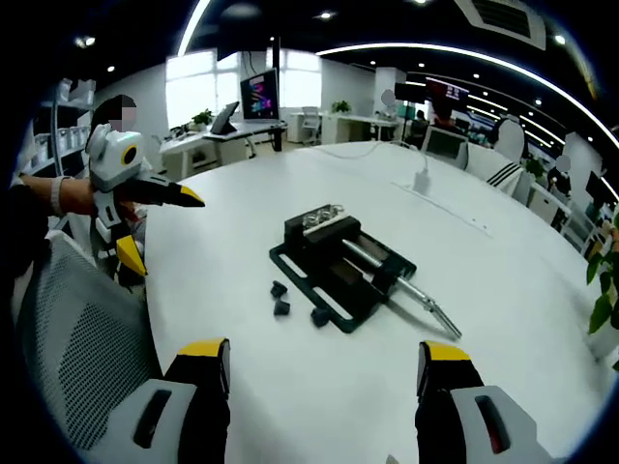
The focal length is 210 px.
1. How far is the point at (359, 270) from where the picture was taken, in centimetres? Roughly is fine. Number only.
23
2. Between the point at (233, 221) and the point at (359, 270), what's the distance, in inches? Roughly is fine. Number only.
9
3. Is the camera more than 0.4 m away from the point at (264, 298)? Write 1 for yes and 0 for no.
0
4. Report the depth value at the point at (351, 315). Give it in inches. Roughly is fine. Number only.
8
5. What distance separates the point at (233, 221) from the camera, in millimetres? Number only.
334
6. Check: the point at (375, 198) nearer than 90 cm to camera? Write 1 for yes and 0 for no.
1
